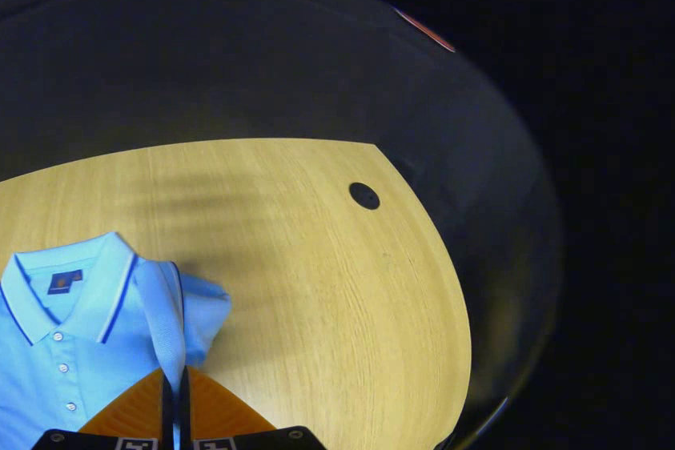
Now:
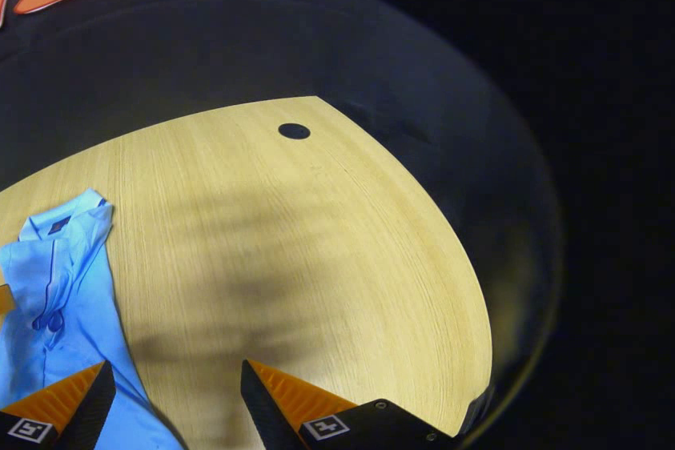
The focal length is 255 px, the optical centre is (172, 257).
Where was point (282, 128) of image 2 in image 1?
[352, 189]
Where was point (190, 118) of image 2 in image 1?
[245, 143]
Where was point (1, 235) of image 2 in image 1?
out of view
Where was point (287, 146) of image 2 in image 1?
[360, 218]
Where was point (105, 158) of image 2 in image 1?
[129, 177]
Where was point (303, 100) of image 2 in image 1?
[364, 148]
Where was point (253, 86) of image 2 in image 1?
[324, 123]
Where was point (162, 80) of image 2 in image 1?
[234, 90]
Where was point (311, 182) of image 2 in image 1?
[382, 273]
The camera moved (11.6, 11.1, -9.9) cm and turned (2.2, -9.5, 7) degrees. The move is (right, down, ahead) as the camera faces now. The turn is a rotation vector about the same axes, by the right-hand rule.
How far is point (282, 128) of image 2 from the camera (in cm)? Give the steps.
Same point in image 1: (352, 189)
Lens distortion: too large to triangulate
Depth by eye ≈ 36.7 cm
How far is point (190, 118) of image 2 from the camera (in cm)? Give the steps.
Same point in image 1: (245, 143)
Lens distortion: too large to triangulate
Depth by eye ≈ 45.7 cm
